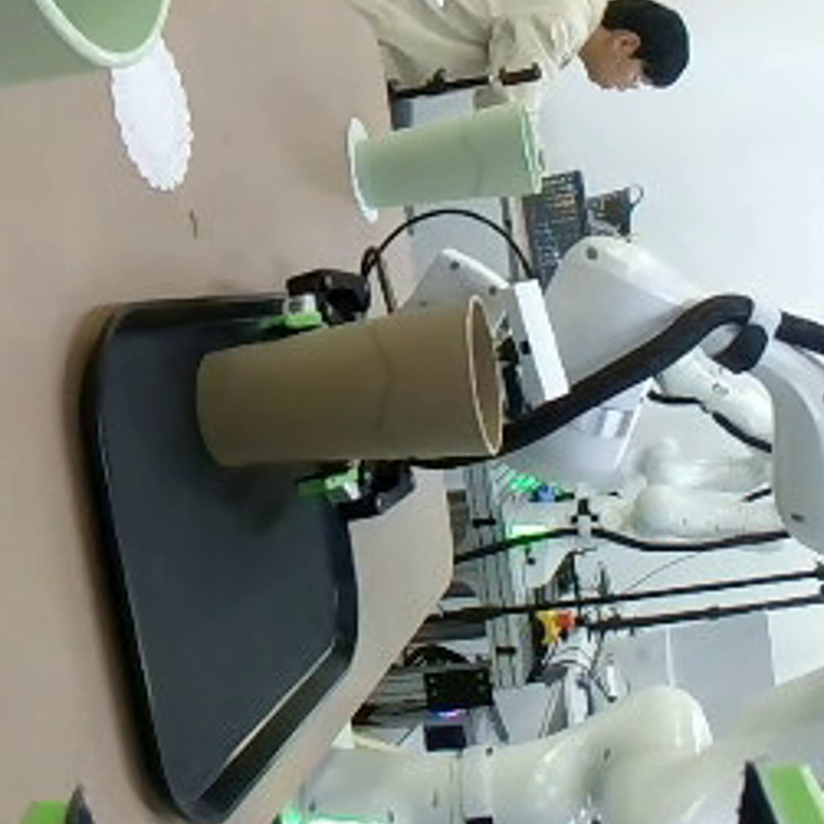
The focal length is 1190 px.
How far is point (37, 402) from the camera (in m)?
0.488
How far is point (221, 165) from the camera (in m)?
0.742
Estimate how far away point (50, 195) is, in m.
0.518
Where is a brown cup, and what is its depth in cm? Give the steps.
Position in the image: (402, 382)
Edges: (337, 327), (358, 457)
Span in the image = sqrt((358 - 337)^2 + (457 - 327)^2) = 132 px
True span: about 6.9 cm
Distance = focal length * true span / span in the image = 1190 * 6.9 / 132 = 62.2 cm
